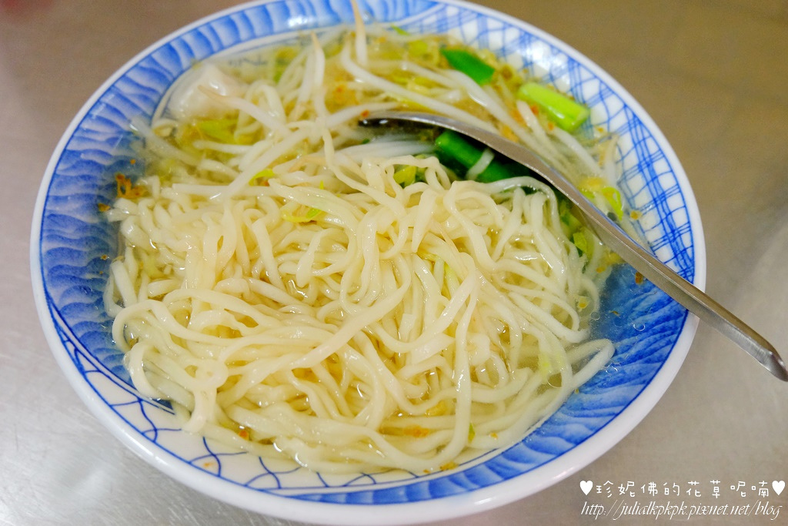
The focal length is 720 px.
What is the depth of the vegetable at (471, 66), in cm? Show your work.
Edges: (441, 47), (492, 79)
Actual span: about 2.4 cm
Apparent span = sqrt((492 - 441)^2 + (79 - 47)^2) = 60 px
Distance = focal length * actual span / apparent span = 720 * 2.4 / 60 = 28.8 cm
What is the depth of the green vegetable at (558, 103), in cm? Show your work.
Edges: (523, 83), (582, 123)
Actual span: about 2.7 cm
Apparent span = sqrt((582 - 523)^2 + (123 - 83)^2) = 71 px
Distance = focal length * actual span / apparent span = 720 * 2.7 / 71 = 27.4 cm
